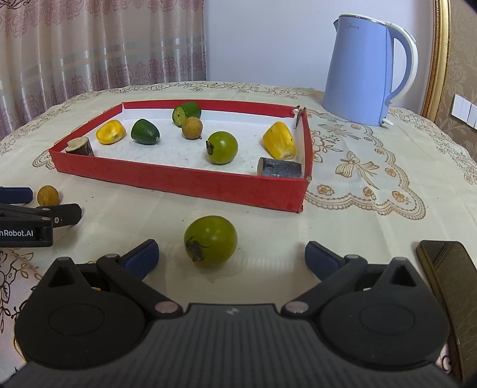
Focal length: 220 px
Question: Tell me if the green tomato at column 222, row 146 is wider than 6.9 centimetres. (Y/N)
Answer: N

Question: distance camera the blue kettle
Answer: around 36.2 centimetres

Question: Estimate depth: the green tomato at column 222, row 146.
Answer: around 22.6 centimetres

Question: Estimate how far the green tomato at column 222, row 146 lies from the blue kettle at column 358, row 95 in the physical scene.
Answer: around 32.7 centimetres

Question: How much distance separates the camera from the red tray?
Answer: around 17.7 centimetres

